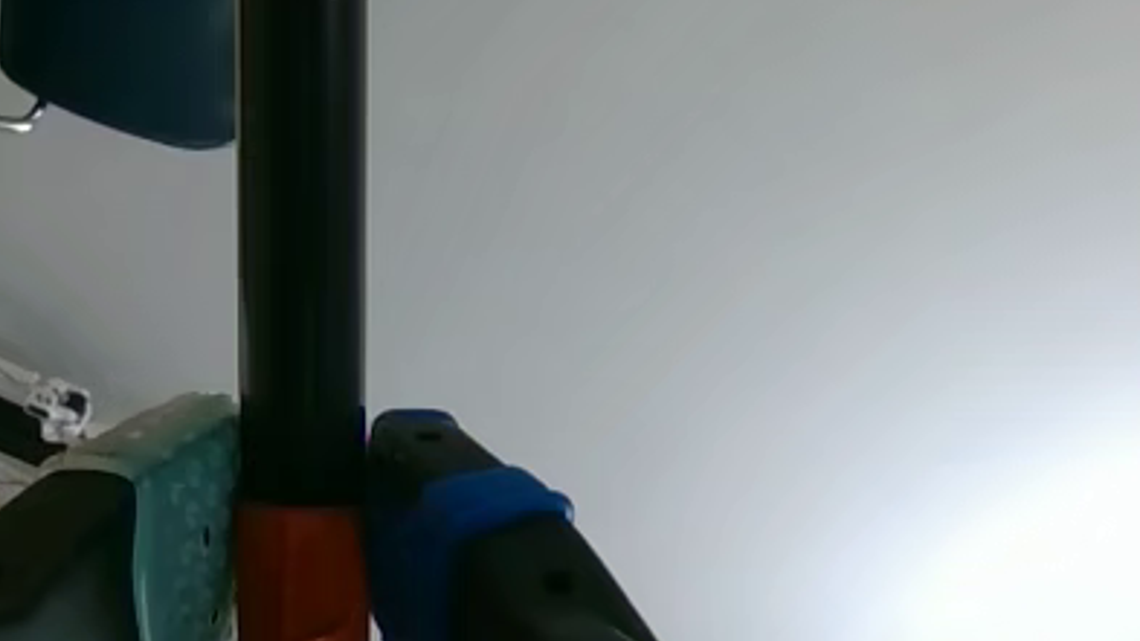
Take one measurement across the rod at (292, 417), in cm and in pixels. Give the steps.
Real size ≈ 1.2 cm
Edges: (242, 417), (361, 417)
Size in the image = 361 - 242 = 119 px
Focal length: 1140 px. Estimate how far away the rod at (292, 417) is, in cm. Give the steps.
Distance from the camera = focal length × real size / size in the image = 1140 × 1.2 / 119 = 11.5 cm
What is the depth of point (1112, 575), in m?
1.515
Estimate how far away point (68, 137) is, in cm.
150.1
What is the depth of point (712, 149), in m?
1.238
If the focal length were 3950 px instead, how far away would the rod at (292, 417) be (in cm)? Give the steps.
Distance from the camera = focal length × real size / size in the image = 3950 × 1.2 / 119 = 39.8 cm
